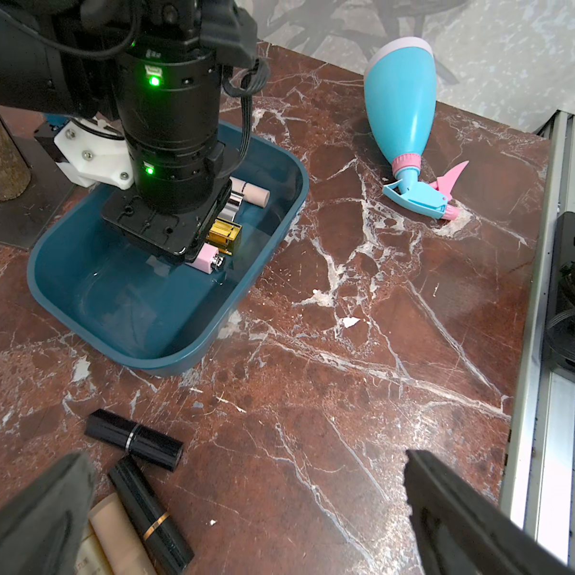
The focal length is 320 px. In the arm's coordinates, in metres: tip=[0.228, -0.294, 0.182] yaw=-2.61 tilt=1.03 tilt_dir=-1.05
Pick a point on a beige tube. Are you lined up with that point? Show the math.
Beige tube: at (115, 532)
Where the gripper would land, going straight down: (240, 489)
Gap right in the picture ≈ -0.084 m
Gap up in the picture ≈ -0.024 m
Picture right, in the arm's axes = (cos(yaw), sin(yaw)) = (cos(-2.61), sin(-2.61)) = (-0.862, -0.507)
Picture up, in the arm's axes = (-sin(yaw), cos(yaw)) = (0.507, -0.862)
Move = gap right * picture right + gap up * picture up = -0.084 * (-0.862, -0.507) + (-0.024) * (0.507, -0.862) = (0.060, 0.063) m
Goal = tip + move = (0.228, -0.294) + (0.060, 0.063) = (0.288, -0.231) m
Length of the move = sqrt(0.060^2 + 0.063^2) = 0.087 m
Lined up (within 0.02 m)? 0.087 >= 0.02, so no
